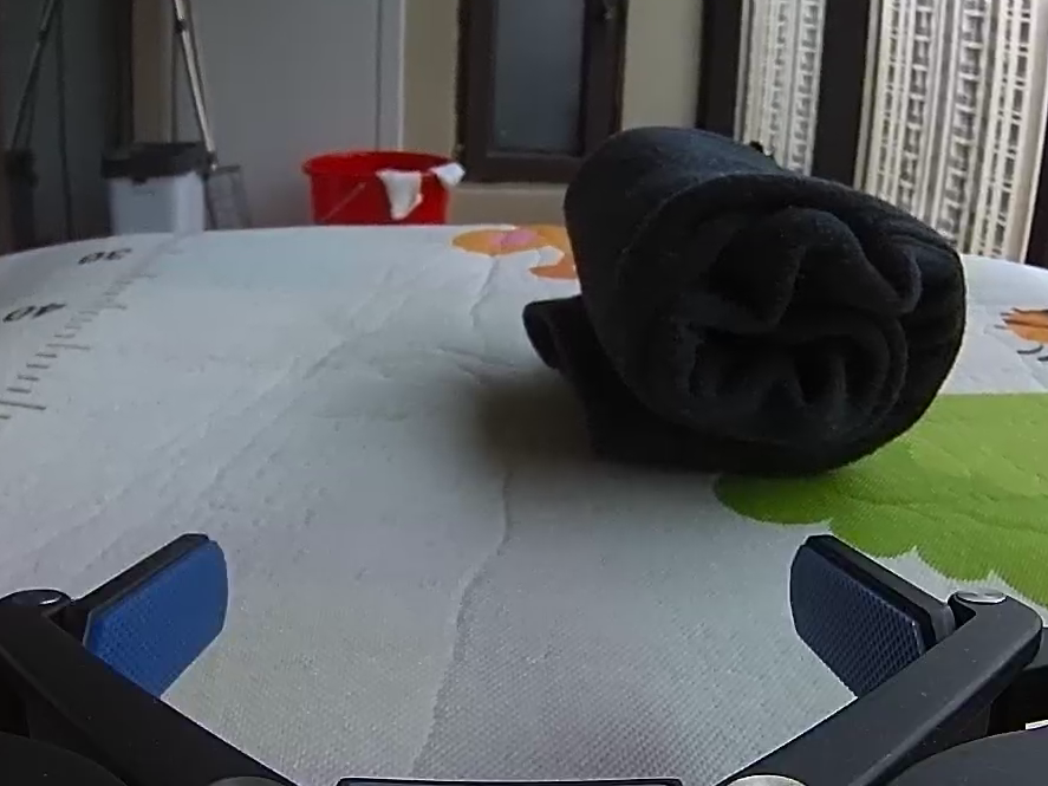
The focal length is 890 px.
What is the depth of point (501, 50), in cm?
225.7
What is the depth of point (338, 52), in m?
2.153
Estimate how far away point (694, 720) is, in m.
0.182
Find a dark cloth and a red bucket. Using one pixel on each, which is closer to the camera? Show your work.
Dark cloth: at (721, 376), depth ≈ 24.7 cm
Red bucket: at (346, 195), depth ≈ 187.0 cm
Compare the depths: 24.7 < 187.0
Closer to the camera: dark cloth
